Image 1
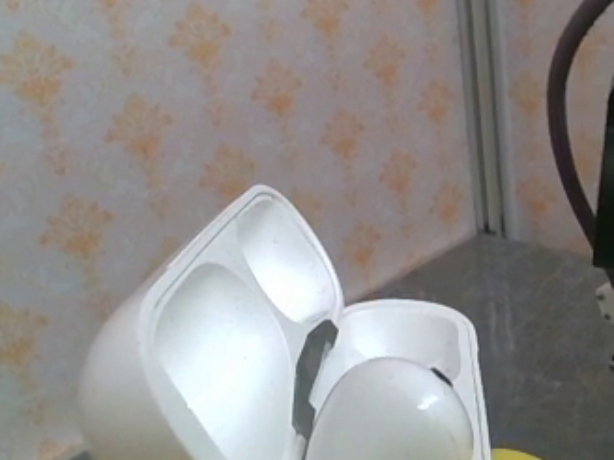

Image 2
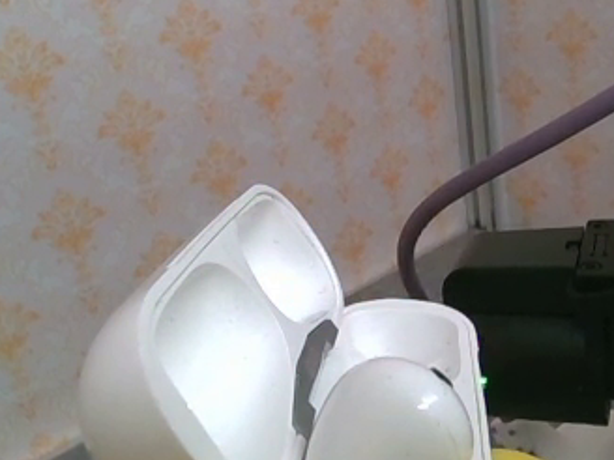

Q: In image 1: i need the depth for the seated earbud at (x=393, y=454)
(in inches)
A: about 2.5 inches
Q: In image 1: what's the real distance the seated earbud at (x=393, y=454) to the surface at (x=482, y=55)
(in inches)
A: about 32.2 inches
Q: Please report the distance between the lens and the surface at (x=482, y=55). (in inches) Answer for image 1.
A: about 32.6 inches
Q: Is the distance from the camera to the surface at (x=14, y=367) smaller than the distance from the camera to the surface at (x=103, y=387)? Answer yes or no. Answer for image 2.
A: no
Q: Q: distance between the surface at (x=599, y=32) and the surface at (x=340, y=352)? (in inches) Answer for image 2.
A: about 28.9 inches
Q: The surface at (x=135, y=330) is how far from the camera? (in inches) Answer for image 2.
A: about 2.4 inches
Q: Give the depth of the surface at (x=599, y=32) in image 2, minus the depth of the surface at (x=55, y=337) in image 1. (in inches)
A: 4.9 inches
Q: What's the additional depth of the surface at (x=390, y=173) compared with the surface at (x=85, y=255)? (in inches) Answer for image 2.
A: about 8.2 inches
